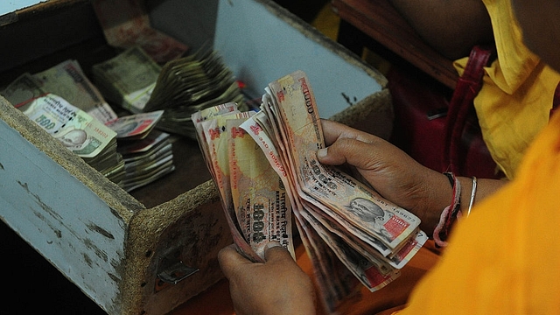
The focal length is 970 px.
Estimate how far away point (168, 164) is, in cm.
96.7
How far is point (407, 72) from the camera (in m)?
1.019
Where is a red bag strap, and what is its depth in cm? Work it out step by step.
Position in the image: (463, 105)
Endpoints: (444, 168), (480, 46)
Apparent size = √((480 - 444)² + (168 - 46)²) = 127 px
Actual size ≈ 11.7 cm
Depth = focal length · actual size / apparent size = 970 · 11.7 / 127 = 89.4 cm
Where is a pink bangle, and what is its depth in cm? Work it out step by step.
Position in the image: (448, 214)
Endpoints: (438, 246), (458, 179)
Apparent size = √((458 - 438)² + (246 - 179)²) = 70 px
Actual size ≈ 5.5 cm
Depth = focal length · actual size / apparent size = 970 · 5.5 / 70 = 76.2 cm
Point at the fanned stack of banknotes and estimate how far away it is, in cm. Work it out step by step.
Position in the image: (168, 87)
Endpoints: (94, 80), (241, 94)
Apparent size = √((241 - 94)² + (94 - 80)²) = 148 px
Actual size ≈ 15.3 cm
Depth = focal length · actual size / apparent size = 970 · 15.3 / 148 = 100.3 cm
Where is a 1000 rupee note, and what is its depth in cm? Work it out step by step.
Position in the image: (326, 176)
Endpoints: (270, 83), (393, 248)
Apparent size = √((393 - 270)² + (248 - 83)²) = 206 px
Actual size ≈ 15.8 cm
Depth = focal length · actual size / apparent size = 970 · 15.8 / 206 = 74.4 cm
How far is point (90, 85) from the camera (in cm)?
103.7
